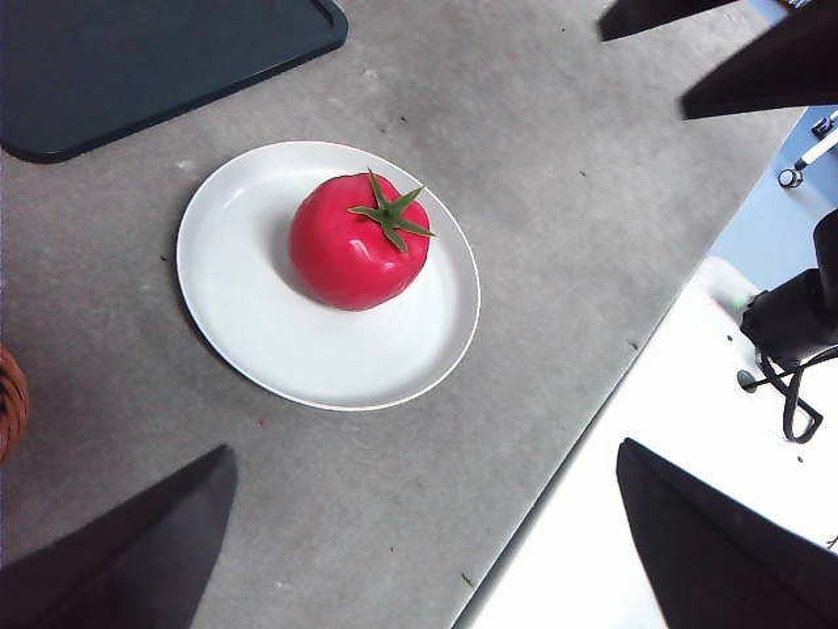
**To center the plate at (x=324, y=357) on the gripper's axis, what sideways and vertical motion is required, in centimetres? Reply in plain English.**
Move 6.3 centimeters left and 7.5 centimeters down.

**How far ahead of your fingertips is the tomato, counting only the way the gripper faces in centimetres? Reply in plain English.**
Something like 21.2 centimeters.

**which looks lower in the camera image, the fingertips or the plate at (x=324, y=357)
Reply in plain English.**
The fingertips are lower in the camera image.

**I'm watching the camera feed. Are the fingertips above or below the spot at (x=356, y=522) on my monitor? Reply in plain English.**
The fingertips appear above the spot at (x=356, y=522) in the frame.

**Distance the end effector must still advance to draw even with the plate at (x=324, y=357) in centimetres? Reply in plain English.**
About 21.5 centimeters along the axis.

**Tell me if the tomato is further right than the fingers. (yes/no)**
No

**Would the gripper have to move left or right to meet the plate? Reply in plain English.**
For the plate, it's left.

